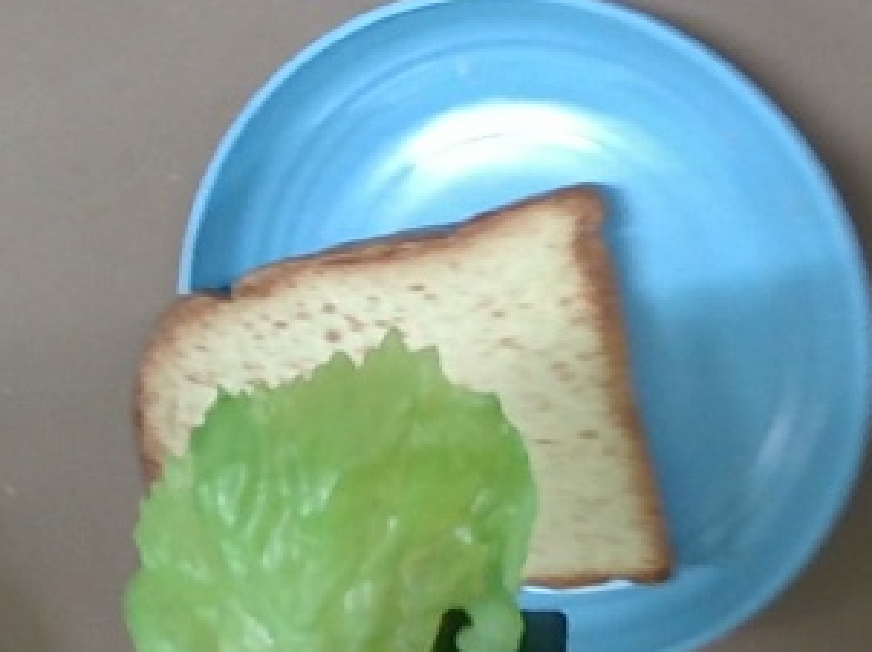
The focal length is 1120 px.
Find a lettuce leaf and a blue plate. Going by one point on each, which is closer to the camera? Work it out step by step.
Lettuce leaf: pixel (339, 506), depth ≈ 15.5 cm
Blue plate: pixel (454, 102), depth ≈ 31.9 cm
Depths: 15.5 < 31.9
Closer to the camera: lettuce leaf
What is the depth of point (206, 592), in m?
0.158
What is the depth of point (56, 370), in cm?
38.0
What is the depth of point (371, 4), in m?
0.328
